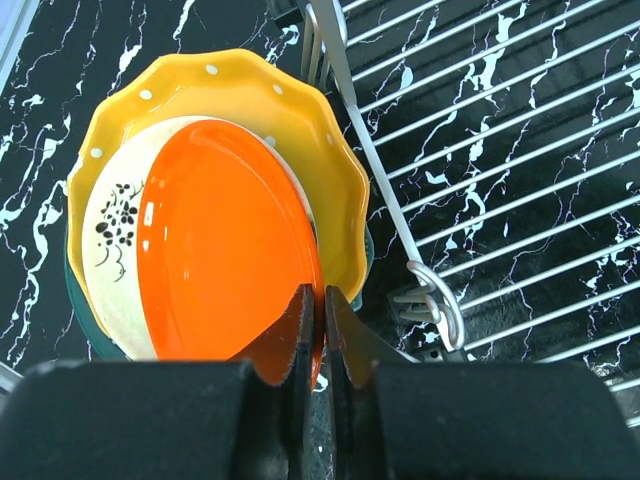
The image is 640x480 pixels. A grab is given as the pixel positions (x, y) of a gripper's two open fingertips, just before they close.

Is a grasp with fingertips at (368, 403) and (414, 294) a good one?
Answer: No

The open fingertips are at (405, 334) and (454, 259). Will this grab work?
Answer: Yes

